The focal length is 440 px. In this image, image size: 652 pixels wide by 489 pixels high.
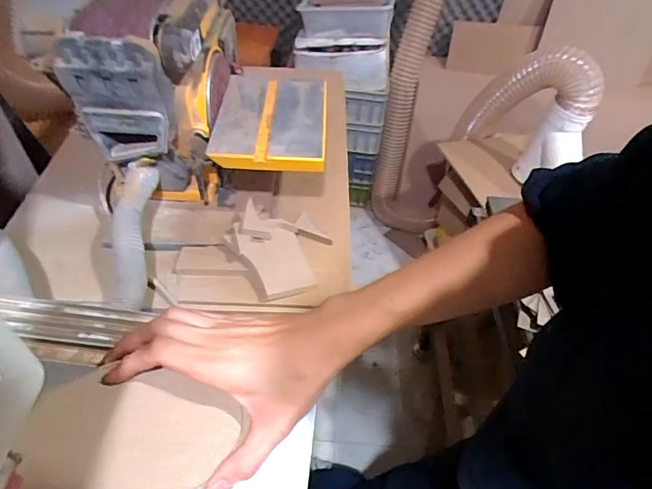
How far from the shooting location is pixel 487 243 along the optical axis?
1.184 feet

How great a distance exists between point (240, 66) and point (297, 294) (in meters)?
0.47

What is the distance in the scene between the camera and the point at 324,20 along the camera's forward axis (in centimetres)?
140.1

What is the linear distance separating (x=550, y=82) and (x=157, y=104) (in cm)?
114.8

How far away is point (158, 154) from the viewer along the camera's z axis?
0.60 meters

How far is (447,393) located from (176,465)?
1268 millimetres

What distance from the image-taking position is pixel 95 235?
0.64 m

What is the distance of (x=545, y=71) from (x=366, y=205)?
0.87 metres

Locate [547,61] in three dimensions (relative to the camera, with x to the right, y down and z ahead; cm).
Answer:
(61.9, -51.0, 123.5)

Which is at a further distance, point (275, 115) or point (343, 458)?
point (343, 458)

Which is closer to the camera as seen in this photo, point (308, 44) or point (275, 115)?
point (275, 115)

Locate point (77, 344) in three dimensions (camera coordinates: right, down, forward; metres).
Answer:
(-0.196, 0.079, 0.348)

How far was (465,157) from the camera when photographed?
58.14 inches

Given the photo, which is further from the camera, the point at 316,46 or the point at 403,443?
the point at 316,46

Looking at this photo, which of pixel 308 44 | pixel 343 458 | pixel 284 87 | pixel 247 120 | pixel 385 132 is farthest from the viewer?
pixel 385 132

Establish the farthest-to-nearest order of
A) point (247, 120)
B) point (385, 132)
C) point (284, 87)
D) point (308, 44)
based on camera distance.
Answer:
1. point (385, 132)
2. point (308, 44)
3. point (284, 87)
4. point (247, 120)

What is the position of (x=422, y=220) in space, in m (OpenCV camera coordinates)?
(0.416, -0.104, 1.907)

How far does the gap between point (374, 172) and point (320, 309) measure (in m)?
1.58

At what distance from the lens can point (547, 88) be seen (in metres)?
1.27

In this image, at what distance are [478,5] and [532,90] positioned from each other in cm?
67.5

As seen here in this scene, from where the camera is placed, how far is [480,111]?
1498 millimetres

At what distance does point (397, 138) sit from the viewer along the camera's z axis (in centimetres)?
181.4

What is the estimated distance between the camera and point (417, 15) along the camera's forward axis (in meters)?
1.66
